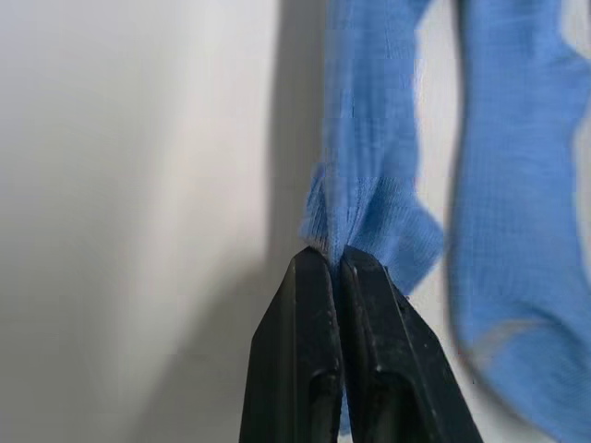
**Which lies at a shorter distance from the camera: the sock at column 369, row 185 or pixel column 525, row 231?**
The sock at column 369, row 185.

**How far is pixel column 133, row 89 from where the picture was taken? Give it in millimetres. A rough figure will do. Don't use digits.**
Ninety-one millimetres.

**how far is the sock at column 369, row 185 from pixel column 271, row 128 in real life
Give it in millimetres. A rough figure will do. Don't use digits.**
Thirty-two millimetres.

